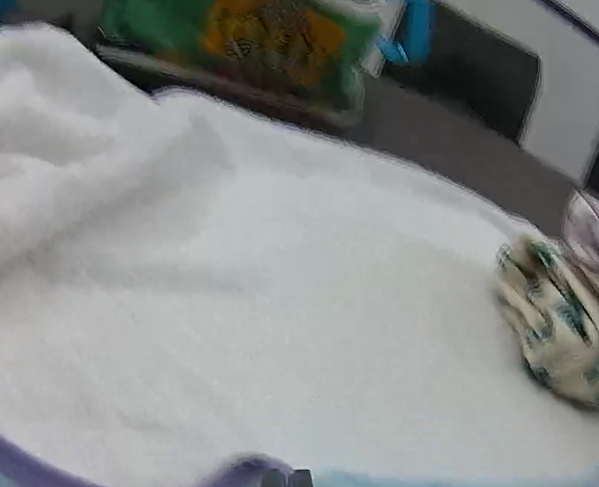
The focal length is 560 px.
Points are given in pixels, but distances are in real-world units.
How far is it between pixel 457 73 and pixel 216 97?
1177mm

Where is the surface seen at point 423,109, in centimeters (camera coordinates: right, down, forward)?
(18.8, -21.1, 82.9)

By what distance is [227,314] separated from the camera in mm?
250

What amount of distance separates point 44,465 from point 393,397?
0.534ft

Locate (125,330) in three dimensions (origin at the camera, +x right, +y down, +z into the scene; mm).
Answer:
(-70, 34, 215)

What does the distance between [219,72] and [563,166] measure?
2713 mm

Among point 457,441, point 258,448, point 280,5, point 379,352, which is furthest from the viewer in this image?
point 280,5

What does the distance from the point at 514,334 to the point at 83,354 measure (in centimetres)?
27.6

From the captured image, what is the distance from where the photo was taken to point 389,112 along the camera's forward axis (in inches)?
27.87

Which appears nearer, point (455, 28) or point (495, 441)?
point (495, 441)

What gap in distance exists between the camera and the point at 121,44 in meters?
0.49

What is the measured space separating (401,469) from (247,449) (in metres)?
0.07

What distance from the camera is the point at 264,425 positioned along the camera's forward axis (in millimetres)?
206

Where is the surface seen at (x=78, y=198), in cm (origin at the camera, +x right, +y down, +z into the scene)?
(-9.9, -2.3, 23.9)

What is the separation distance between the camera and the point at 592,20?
2.34 meters

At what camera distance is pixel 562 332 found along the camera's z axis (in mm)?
299

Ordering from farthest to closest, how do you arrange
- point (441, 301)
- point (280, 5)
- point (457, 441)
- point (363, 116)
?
point (363, 116), point (280, 5), point (441, 301), point (457, 441)

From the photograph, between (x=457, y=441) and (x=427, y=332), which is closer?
(x=457, y=441)

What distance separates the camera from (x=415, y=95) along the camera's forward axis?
898mm

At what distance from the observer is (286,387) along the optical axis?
0.23 meters

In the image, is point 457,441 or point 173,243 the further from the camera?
point 173,243

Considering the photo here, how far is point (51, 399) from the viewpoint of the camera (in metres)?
0.17

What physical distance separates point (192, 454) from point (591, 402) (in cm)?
25.9
